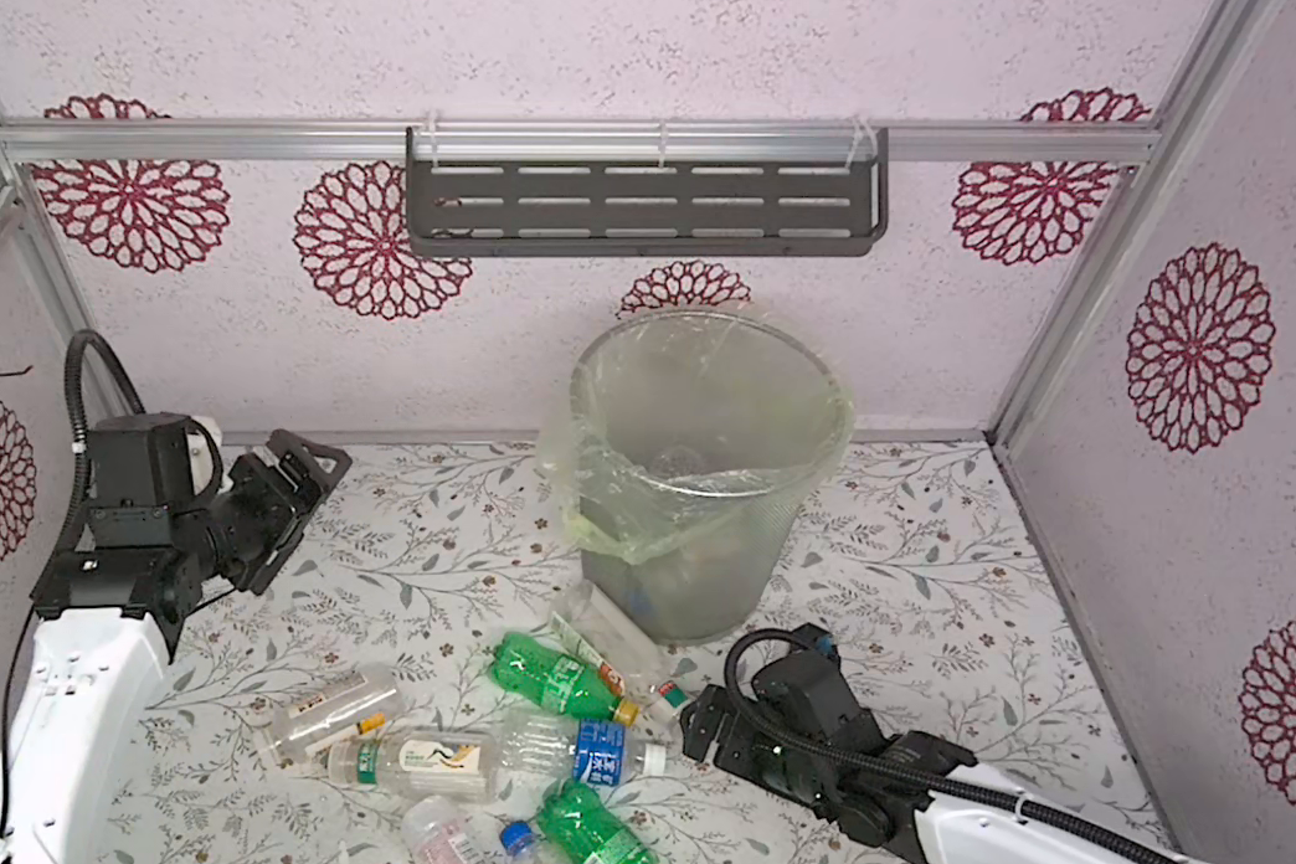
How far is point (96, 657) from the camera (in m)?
0.516
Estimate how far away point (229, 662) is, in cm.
102.1
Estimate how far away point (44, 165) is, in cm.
98.3
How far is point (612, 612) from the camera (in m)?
1.004
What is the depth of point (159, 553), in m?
0.572
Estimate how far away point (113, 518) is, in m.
0.602
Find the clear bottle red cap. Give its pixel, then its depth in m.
(462, 857), 0.827 m
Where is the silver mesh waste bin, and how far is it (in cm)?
(700, 450), 101.4 cm
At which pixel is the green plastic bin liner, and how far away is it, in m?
(672, 435), 0.991 m
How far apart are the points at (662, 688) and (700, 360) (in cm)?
34.8
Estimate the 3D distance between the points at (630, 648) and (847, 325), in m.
0.502
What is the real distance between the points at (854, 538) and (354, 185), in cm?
71.5
